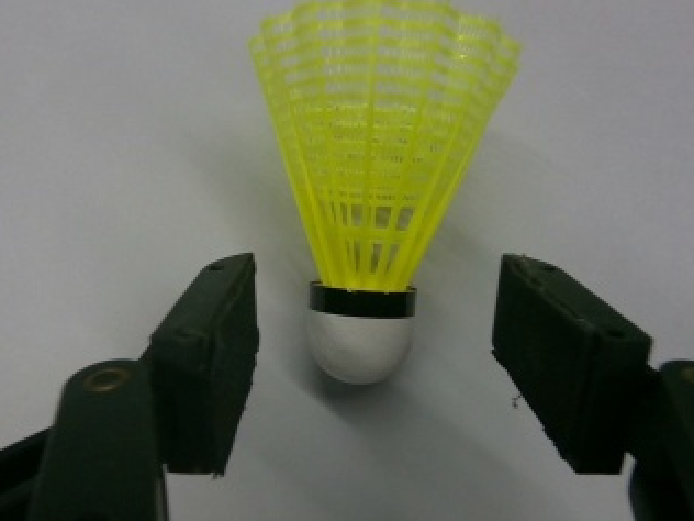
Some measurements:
pixel column 611, row 34 depth (millimetres) = 174
dist pixel column 266, row 379 to pixel column 561, row 350 (millimetres) = 77
depth at pixel column 126, row 425 (millimetres) = 55
estimated depth of pixel column 27, row 475 (millimetres) = 60
camera range to pixel column 266, row 379 (millimetres) = 127
pixel column 561, row 350 z distance from camera (millimetres) = 76
